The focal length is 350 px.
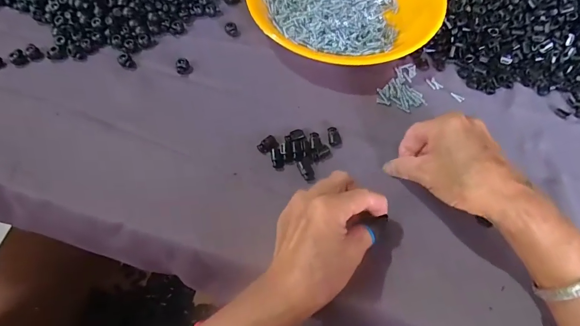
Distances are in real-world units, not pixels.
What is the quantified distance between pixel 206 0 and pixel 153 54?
10.8 cm

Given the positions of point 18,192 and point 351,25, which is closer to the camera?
point 18,192

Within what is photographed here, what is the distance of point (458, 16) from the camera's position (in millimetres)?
433

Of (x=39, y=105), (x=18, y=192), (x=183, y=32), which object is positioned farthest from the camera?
(x=183, y=32)

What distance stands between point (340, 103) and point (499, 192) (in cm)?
19.6

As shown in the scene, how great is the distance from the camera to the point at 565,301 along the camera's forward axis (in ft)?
0.82

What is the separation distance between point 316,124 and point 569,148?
275mm

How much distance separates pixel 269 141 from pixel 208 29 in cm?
19.4

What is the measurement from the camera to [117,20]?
441mm

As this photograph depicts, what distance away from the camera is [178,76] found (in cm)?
41.9

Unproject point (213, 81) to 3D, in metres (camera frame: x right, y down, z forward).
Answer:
(-0.092, -0.099, 0.422)

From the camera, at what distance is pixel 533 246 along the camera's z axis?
250mm

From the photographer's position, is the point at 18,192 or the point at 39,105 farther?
the point at 39,105

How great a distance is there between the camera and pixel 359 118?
39.2 centimetres

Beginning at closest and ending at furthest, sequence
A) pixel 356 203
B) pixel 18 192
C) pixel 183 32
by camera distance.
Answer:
pixel 356 203 < pixel 18 192 < pixel 183 32

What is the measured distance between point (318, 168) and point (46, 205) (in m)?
0.28

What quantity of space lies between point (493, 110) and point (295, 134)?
0.23 m

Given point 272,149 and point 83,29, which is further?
point 83,29

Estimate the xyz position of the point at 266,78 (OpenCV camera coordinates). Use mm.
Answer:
(-28, -102, 425)

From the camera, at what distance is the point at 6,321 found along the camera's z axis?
58.9 cm

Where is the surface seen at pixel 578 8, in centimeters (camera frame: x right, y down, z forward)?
(35.0, -18.7, 42.4)

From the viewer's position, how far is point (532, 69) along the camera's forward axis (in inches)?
16.66

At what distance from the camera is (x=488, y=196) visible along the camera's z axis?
26.3 cm
